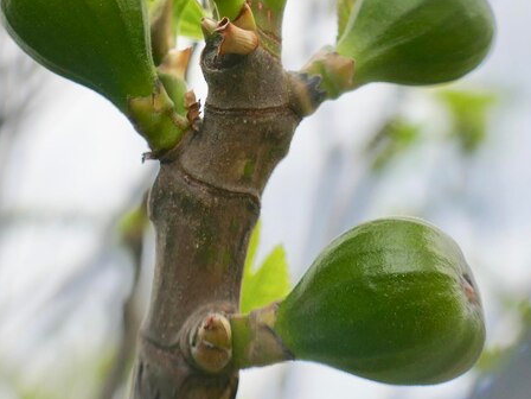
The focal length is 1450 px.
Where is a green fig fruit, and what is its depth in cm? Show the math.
Location: (386, 305)
Edge pixels: (277, 310), (479, 305)
Size in pixels = sqrt((479 - 277)**2 + (310 - 305)**2) = 202 px
Actual size ~ 2.8 cm
Depth = focal length * actual size / size in pixels = 1450 * 2.8 / 202 = 20.1 cm
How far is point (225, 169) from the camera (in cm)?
20.9
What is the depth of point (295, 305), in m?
0.212
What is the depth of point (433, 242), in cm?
20.7
